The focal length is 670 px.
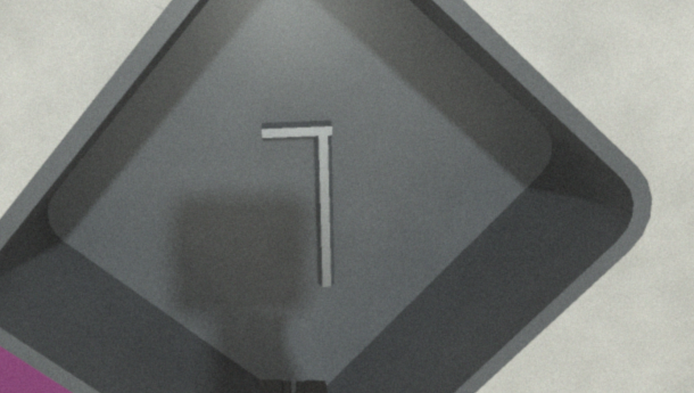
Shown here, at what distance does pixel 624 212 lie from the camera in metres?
0.201

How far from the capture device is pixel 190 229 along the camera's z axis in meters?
0.251

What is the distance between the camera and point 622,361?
292mm

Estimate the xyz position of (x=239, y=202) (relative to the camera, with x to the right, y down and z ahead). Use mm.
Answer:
(-40, 2, 249)

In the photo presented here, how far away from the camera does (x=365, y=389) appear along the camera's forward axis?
25.5cm

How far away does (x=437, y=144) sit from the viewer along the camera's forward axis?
9.75 inches

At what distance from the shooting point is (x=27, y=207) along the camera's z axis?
17.9cm

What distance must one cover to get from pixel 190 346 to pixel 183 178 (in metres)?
0.066

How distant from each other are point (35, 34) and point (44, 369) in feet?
0.366

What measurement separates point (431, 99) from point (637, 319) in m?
0.130

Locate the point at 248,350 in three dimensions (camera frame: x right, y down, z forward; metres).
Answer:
(-0.040, 0.062, 0.271)

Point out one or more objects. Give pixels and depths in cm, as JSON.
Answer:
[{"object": "bin", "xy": [229, 212], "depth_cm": 25.0}, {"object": "hex key", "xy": [321, 185], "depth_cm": 24.3}]

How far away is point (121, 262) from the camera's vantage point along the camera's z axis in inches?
9.95

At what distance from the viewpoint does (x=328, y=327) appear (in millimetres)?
271

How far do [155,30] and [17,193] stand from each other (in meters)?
0.114
